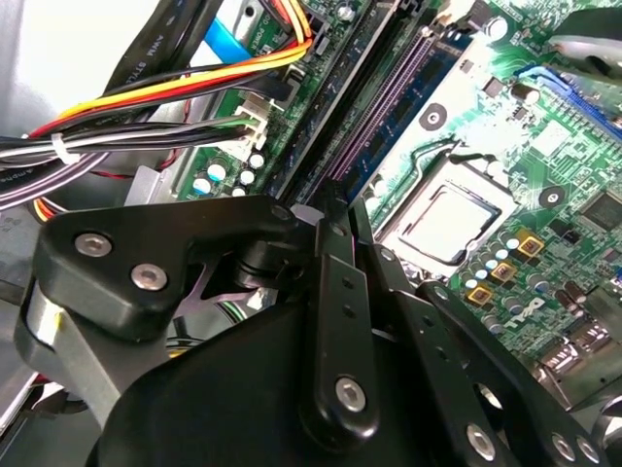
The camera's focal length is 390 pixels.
> Measure how far the spot at pixel <217, 133> and the spot at pixel <530, 125> are from each other. (in centimeters) Leave out the unit.
13.2
> closest to cam between the spot at pixel <295, 305> and the spot at pixel <217, 133>?
spot at pixel <295, 305>
> camera-to-spot at pixel <459, 141> minus camera-to-spot at pixel <225, 380> in centimeters? Leave out the unit.
10.2
> At what distance from the camera does the spot at pixel <500, 299> appear in centimeters? Leave out the unit.
21.7
